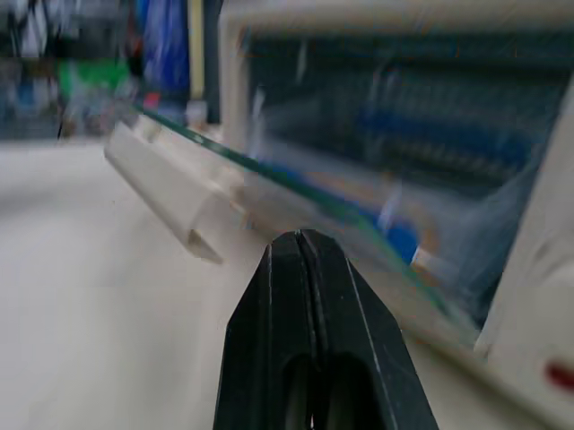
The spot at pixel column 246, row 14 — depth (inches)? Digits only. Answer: 10.3
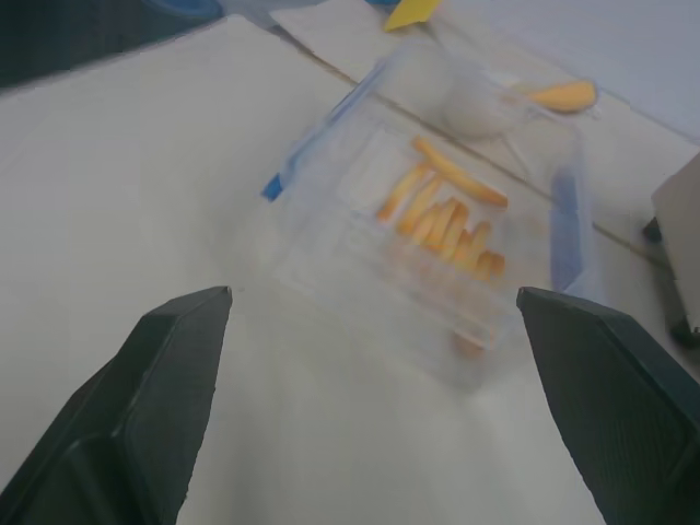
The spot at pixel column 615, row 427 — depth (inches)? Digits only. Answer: 2.7
